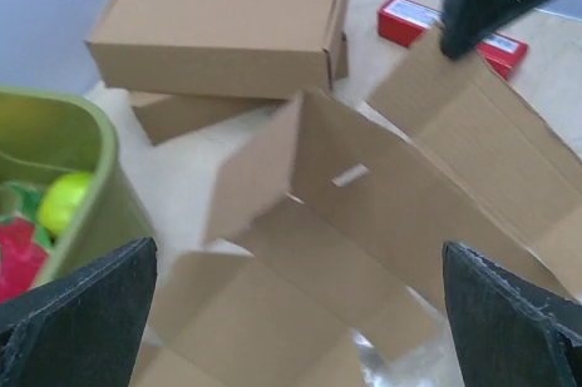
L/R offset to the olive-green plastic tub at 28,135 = 27.1 cm to the left
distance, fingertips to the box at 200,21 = 42.7 cm
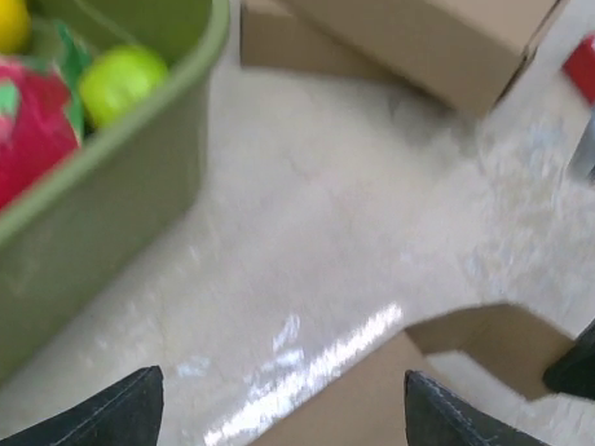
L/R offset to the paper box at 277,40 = 1.7 cm to the left
